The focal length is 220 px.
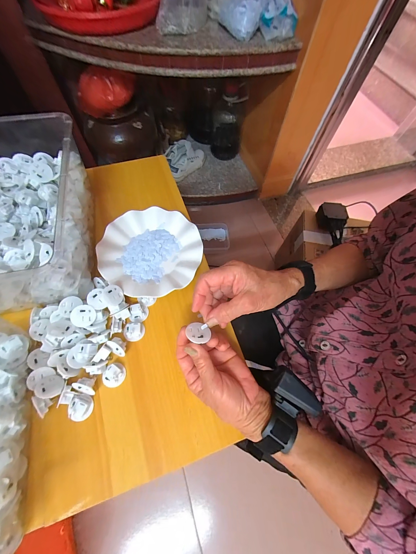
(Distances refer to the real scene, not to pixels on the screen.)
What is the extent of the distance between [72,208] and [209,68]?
619 mm

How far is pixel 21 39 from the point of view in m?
0.682

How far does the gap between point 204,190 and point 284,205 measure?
449 mm

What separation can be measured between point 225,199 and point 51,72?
812 millimetres

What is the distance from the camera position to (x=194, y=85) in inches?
37.15

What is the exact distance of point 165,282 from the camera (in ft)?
1.234

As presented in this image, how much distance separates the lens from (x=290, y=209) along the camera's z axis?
3.920 feet

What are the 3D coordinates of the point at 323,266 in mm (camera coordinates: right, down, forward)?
(172, -16, 320)

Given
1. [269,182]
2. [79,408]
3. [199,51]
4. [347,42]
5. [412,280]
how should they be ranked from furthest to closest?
[269,182], [347,42], [199,51], [79,408], [412,280]

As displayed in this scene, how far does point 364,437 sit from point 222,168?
1.223m

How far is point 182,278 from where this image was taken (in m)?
0.376

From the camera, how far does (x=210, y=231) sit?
105.3 cm

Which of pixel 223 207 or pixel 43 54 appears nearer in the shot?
pixel 43 54

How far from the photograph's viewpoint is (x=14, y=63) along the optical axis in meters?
0.722

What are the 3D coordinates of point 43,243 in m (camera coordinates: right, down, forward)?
(-0.229, -0.046, 0.299)

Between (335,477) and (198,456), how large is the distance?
165mm

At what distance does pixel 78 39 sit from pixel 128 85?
0.274 metres

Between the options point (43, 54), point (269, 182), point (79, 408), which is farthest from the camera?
point (269, 182)

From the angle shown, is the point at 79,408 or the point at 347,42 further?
the point at 347,42

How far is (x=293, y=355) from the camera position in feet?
1.209

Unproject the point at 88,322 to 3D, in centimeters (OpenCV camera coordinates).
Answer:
(-18.1, 6.9, 32.6)

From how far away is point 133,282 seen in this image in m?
0.373

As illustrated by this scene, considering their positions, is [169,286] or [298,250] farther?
[298,250]
